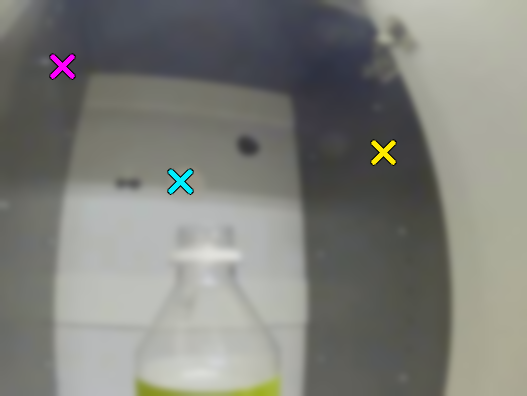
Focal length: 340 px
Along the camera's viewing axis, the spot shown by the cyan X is 496 mm out.
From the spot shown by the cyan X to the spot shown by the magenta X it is 258 mm.
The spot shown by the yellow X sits 382 mm from the camera.
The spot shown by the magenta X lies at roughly 338 mm from the camera.
